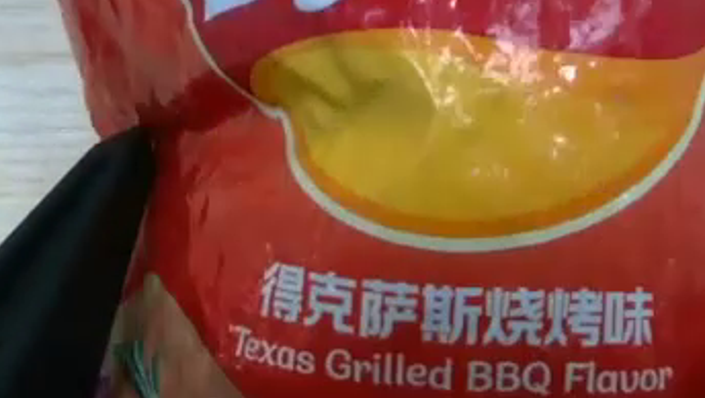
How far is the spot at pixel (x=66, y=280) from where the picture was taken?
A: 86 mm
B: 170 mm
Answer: A
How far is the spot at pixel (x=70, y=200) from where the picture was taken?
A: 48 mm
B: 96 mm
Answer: B
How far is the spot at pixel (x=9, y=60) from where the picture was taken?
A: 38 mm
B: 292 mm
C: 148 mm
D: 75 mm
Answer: C
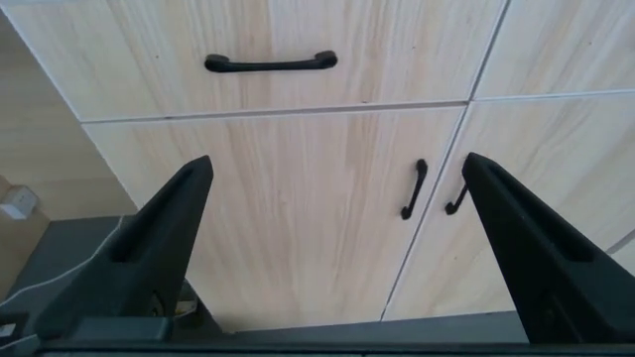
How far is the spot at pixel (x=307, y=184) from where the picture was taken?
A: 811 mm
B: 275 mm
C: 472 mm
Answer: C
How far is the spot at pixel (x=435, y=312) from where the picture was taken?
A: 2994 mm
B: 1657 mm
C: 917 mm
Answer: C
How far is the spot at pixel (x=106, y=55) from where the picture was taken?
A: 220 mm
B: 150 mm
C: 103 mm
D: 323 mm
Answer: D
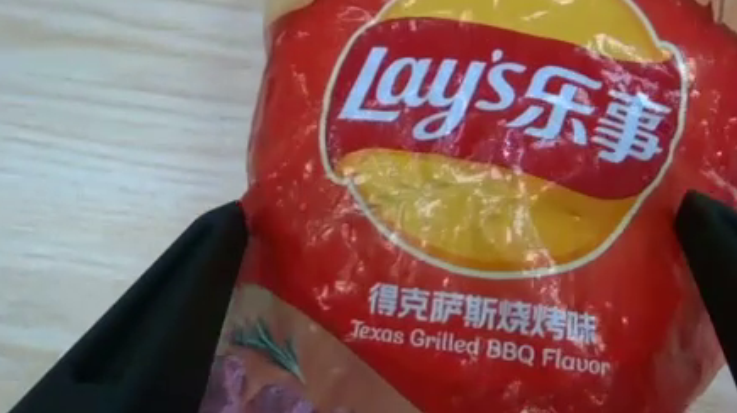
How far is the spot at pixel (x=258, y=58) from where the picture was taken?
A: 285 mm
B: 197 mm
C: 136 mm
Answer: B
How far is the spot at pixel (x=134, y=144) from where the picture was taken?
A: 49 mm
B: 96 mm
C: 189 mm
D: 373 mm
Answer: C
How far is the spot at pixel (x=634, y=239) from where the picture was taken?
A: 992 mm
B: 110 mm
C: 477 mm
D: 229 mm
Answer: B
